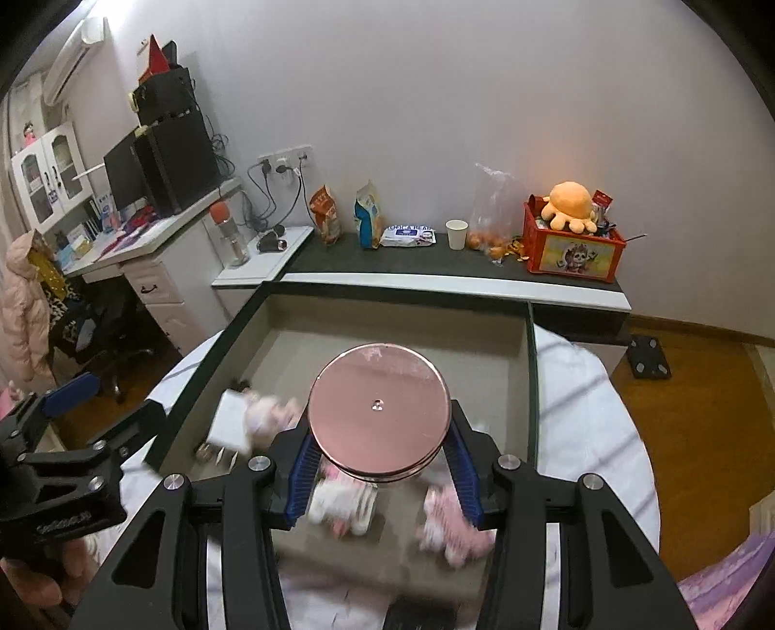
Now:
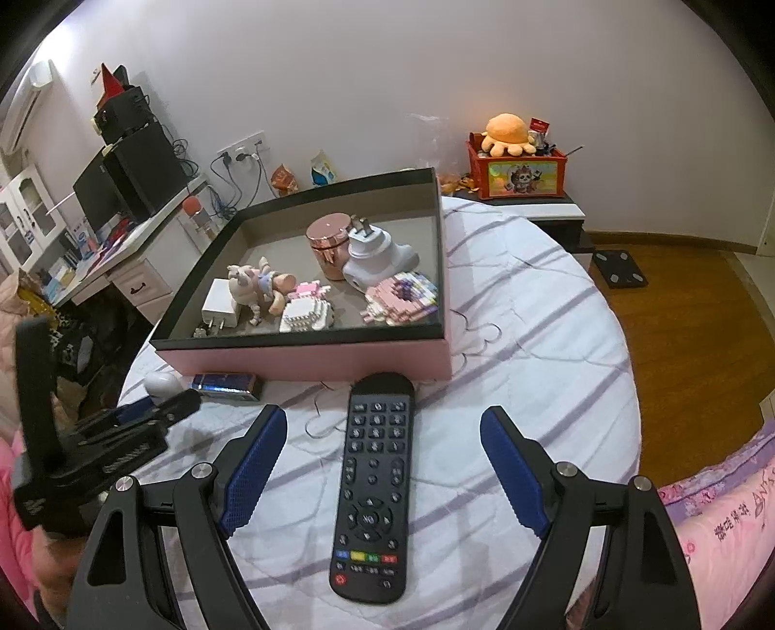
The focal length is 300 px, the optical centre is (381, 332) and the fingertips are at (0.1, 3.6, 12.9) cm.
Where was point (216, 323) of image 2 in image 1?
[226, 454]
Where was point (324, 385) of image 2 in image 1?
[359, 584]
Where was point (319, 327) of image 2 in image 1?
[361, 529]
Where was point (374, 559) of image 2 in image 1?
out of view
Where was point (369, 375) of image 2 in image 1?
[413, 595]
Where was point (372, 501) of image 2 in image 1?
out of view
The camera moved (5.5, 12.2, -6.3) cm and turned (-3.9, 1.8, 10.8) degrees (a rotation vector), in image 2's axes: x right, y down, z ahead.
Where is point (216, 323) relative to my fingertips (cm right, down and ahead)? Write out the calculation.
In image 1: (226, 454)
Lens distortion: too large to triangulate
Depth by eye ≈ 28.5 cm
Right of the camera ≈ -17.7 cm
Down from the camera ≈ -1.0 cm
Offset = (right, down, depth) - fingertips = (-17.7, -1.0, 28.5) - (0.1, 3.6, 12.9) = (-17.8, -4.6, 15.6) cm
Between the fingers? no
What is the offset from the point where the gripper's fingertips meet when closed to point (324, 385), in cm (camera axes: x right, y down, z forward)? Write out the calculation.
In image 1: (359, 584)
Lens distortion: too large to triangulate
Depth by eye ≈ 22.9 cm
Right of the camera ≈ -4.5 cm
Down from the camera ≈ 4.1 cm
Offset = (right, down, depth) - fingertips = (-4.5, 4.1, 22.9) - (0.1, 3.6, 12.9) = (-4.6, 0.5, 10.0) cm
Between the fingers? no
